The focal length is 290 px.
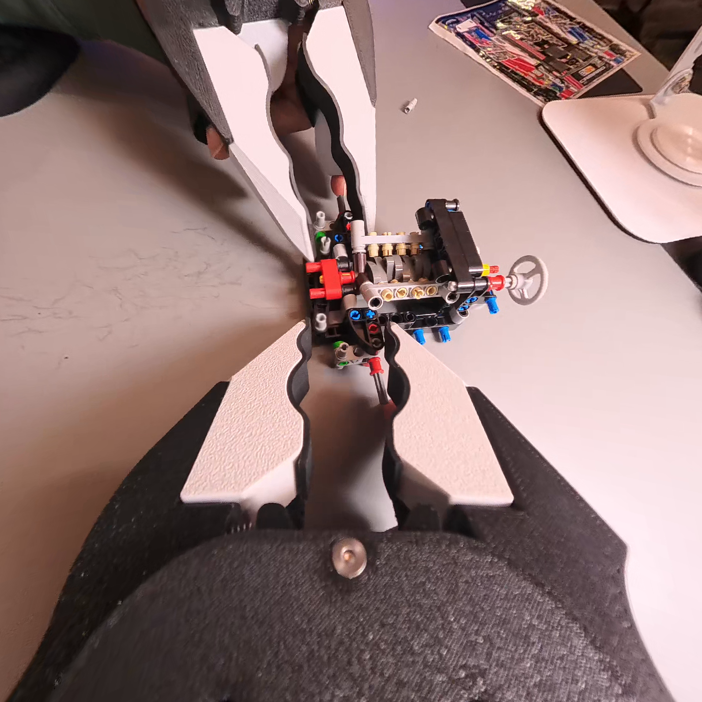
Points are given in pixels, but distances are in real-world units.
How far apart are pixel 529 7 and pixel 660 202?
30.8cm

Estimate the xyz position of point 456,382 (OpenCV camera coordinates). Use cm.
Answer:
(3.4, 1.0, 9.4)

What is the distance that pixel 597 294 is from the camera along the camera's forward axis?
203 mm

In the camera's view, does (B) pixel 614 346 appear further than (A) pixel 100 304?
Yes

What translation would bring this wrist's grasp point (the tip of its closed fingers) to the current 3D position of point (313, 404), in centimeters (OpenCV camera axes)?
(-2.0, 4.2, 0.1)

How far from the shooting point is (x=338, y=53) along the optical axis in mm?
139

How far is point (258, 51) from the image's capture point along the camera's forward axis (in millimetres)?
128

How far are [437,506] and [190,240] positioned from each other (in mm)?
195

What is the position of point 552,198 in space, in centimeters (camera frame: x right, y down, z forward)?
(16.0, -12.1, 23.3)

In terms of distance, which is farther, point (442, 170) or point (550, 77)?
point (550, 77)

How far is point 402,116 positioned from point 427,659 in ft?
1.05

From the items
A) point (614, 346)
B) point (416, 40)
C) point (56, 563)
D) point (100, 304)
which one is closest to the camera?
point (56, 563)

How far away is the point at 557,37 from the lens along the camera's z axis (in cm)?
33.2

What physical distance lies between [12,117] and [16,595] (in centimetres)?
28.5

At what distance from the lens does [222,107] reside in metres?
0.13

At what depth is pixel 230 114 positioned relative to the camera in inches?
5.10

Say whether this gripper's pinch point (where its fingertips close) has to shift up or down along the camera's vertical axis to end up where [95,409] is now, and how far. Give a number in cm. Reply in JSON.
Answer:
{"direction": "down", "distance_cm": 4.3}

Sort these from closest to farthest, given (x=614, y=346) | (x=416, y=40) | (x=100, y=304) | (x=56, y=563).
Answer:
(x=56, y=563), (x=100, y=304), (x=614, y=346), (x=416, y=40)

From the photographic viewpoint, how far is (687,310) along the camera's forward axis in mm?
206

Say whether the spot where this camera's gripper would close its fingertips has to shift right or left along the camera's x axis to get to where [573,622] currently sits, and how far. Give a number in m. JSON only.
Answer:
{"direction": "right", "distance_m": 0.032}

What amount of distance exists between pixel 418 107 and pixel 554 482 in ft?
1.01

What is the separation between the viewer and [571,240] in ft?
0.72

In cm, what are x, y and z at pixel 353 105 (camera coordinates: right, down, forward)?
(0.1, -12.2, 14.7)

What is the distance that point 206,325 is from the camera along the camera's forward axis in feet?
0.53

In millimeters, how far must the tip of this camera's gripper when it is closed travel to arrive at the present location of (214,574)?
119

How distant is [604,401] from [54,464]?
0.28m

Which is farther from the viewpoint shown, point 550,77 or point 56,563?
point 550,77
